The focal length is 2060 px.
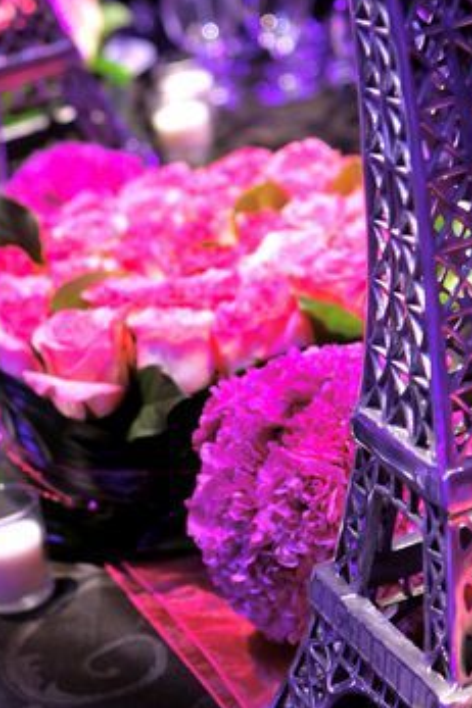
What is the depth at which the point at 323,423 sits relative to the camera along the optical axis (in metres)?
1.99

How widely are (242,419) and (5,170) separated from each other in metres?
1.15

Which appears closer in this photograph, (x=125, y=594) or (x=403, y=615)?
(x=403, y=615)

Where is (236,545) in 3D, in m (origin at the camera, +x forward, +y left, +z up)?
(2.00, 0.00, -0.18)

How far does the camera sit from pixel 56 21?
10.2ft

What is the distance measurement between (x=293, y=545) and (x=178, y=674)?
251 mm

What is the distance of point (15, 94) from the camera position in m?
3.11

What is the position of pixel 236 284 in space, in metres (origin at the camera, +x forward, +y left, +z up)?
(2.30, 0.00, 0.08)

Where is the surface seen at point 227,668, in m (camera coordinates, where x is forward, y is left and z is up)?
(2.09, 0.01, -0.31)

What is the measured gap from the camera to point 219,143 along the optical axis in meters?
3.37

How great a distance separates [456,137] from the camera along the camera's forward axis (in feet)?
5.23

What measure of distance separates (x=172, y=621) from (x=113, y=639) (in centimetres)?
7

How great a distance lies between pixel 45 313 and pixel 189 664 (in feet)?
1.50

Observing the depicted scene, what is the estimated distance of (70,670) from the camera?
7.12 ft

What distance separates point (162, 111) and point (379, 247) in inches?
66.9

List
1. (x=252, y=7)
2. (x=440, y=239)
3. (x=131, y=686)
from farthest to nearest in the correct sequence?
1. (x=252, y=7)
2. (x=131, y=686)
3. (x=440, y=239)

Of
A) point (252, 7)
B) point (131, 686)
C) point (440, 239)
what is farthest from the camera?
point (252, 7)

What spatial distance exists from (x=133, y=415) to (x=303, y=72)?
1382mm

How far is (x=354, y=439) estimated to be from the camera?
1766mm

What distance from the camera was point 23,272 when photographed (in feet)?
8.15

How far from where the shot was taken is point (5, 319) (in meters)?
2.35

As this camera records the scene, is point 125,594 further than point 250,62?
No
